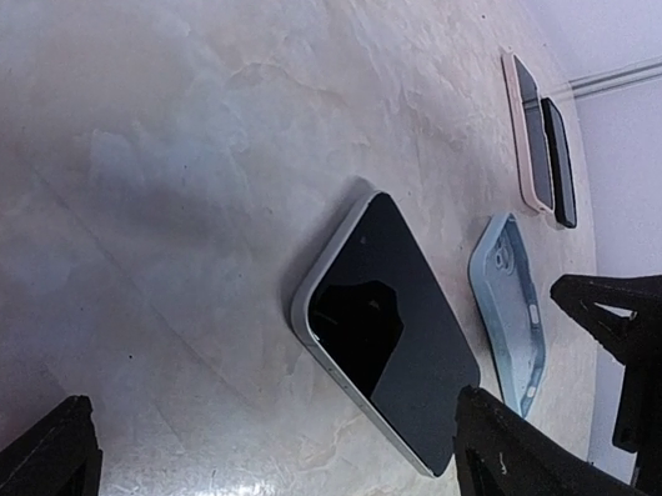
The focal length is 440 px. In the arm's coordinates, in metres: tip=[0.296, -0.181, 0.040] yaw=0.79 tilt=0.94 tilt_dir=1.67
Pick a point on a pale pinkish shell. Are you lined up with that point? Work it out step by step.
Pale pinkish shell: at (528, 134)
Spot straight below the gripper: (197, 397)
Gap right in the picture ≈ 0.318 m
Gap up in the picture ≈ 0.158 m
Picture right, in the arm's axes = (cos(yaw), sin(yaw)) = (cos(0.79), sin(0.79)) = (0.704, 0.710)
Picture up, in the arm's axes = (-sin(yaw), cos(yaw)) = (-0.710, 0.704)
Move = gap right × picture right + gap up × picture up = 0.318 × (0.704, 0.710) + 0.158 × (-0.710, 0.704) = (0.112, 0.337) m
Goal = tip + move = (0.296, -0.181) + (0.112, 0.337) = (0.408, 0.156) m
Length of the move = √(0.112² + 0.337²) = 0.355 m
Lined up (within 0.02 m)? 0.355 ≥ 0.02, so no
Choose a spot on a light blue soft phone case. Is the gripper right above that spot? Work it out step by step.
Light blue soft phone case: at (512, 309)
Spot straight below the gripper: (197, 397)
Gap right in the picture ≈ 0.252 m
Gap up in the picture ≈ 0.011 m
Picture right, in the arm's axes = (cos(yaw), sin(yaw)) = (cos(0.79), sin(0.79)) = (0.704, 0.710)
Picture up, in the arm's axes = (-sin(yaw), cos(yaw)) = (-0.710, 0.704)
Move = gap right × picture right + gap up × picture up = 0.252 × (0.704, 0.710) + 0.011 × (-0.710, 0.704) = (0.170, 0.187) m
Goal = tip + move = (0.296, -0.181) + (0.170, 0.187) = (0.466, 0.006) m
Length of the move = √(0.170² + 0.187²) = 0.253 m
Lined up (within 0.02 m)? 0.253 ≥ 0.02, so no
